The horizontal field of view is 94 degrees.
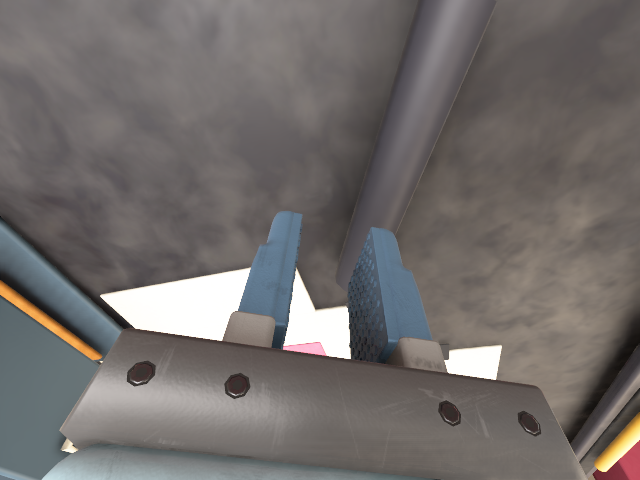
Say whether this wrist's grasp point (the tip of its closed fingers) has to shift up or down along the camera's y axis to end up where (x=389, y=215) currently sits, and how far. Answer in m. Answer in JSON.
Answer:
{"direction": "up", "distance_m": 0.023}

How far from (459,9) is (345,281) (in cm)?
18.5

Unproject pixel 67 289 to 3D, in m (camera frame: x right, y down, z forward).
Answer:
(-0.256, 0.050, 0.305)

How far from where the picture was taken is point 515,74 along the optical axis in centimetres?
17.8

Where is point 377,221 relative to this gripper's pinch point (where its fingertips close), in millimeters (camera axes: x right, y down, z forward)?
(36, -19, 76)

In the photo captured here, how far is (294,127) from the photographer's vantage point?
203 millimetres

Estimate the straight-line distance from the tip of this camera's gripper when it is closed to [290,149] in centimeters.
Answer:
11.0

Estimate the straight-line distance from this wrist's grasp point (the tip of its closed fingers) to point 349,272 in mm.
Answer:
115

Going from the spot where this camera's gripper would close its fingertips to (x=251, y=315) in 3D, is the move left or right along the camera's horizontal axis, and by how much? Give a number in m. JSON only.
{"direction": "left", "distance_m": 0.021}

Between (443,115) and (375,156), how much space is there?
4.4cm

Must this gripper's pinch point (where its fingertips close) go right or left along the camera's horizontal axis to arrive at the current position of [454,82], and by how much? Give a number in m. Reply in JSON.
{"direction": "right", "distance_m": 0.065}

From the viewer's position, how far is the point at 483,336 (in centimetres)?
34.5

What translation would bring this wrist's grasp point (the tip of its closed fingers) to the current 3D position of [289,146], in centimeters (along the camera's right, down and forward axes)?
(-2.5, -7.2, 8.0)

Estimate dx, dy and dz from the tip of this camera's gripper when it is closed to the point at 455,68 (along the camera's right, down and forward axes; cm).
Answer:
(6.3, -9.0, 1.6)

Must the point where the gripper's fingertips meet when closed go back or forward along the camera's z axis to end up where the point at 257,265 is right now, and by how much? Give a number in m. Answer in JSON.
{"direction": "back", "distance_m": 0.040}

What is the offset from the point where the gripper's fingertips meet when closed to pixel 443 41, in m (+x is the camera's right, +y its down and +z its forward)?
(0.055, -0.099, 0.009)

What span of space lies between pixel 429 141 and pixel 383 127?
0.028 m

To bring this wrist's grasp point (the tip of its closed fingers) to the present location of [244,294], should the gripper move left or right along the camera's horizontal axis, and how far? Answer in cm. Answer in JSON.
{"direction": "left", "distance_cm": 2.4}

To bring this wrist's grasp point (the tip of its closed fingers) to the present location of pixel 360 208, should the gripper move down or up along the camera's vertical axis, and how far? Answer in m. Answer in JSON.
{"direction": "up", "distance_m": 0.028}

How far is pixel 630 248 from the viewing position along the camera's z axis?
25.6 cm
